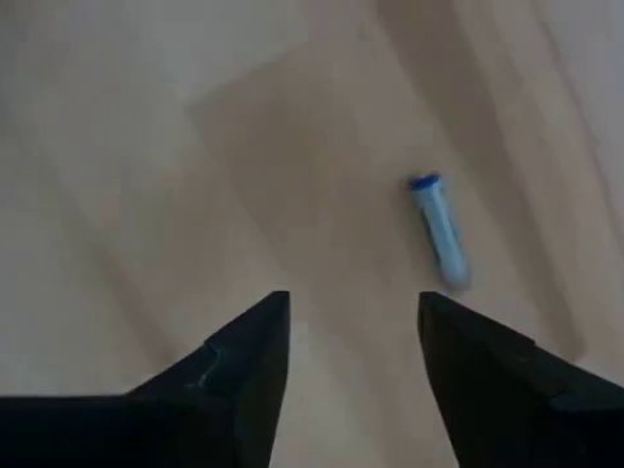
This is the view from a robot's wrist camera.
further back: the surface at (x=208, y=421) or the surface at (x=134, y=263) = surface at (x=134, y=263)
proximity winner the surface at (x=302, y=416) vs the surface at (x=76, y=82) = surface at (x=76, y=82)
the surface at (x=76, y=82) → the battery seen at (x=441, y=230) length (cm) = 13.2
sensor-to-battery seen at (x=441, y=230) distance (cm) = 15.2
